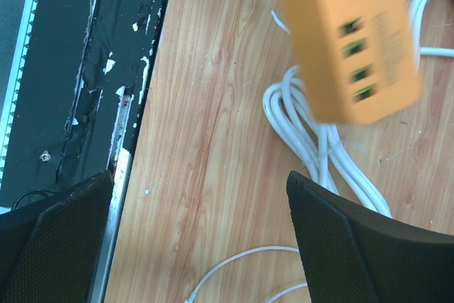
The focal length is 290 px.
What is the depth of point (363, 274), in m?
0.073
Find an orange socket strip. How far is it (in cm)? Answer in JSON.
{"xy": [345, 16], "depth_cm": 12.7}
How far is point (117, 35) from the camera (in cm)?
27.2
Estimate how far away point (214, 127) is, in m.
0.270
